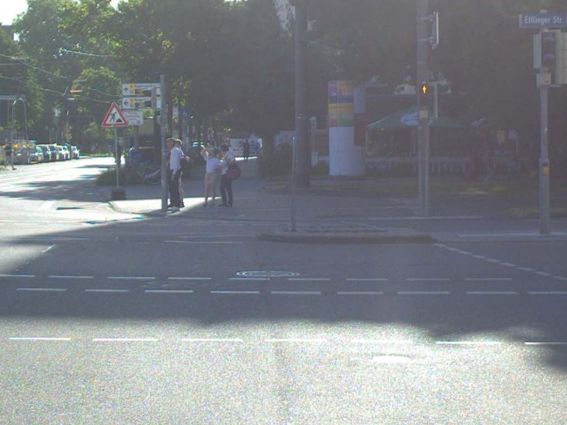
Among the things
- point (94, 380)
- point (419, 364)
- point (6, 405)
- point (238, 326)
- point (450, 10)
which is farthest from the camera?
point (450, 10)

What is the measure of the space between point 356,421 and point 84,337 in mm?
5234

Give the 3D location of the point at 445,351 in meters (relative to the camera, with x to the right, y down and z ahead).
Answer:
(1.30, 1.11, 15.15)

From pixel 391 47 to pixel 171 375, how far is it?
36.6m

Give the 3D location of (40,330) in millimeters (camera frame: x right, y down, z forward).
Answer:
(-2109, 1020, 16391)

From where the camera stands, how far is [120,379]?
13064 millimetres

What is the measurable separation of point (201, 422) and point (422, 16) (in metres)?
42.0

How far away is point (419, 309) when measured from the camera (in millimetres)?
18967

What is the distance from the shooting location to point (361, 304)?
63.5 feet

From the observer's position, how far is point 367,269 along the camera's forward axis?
24.1 metres

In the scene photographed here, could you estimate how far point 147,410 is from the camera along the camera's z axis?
11537mm

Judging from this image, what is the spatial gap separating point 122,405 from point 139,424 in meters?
0.81

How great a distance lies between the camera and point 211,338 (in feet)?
52.6

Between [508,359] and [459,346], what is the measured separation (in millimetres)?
1064

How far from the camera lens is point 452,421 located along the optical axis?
36.7 feet

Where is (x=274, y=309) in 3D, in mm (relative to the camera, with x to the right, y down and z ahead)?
(-84, 951, 18583)

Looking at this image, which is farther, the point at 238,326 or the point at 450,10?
the point at 450,10

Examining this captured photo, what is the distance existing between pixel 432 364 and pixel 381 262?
1101cm

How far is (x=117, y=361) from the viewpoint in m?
14.2

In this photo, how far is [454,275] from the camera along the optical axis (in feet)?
75.8

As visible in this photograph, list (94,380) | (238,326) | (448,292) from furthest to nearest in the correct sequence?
(448,292), (238,326), (94,380)

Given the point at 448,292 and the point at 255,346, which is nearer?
the point at 255,346

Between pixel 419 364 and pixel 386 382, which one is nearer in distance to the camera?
pixel 386 382
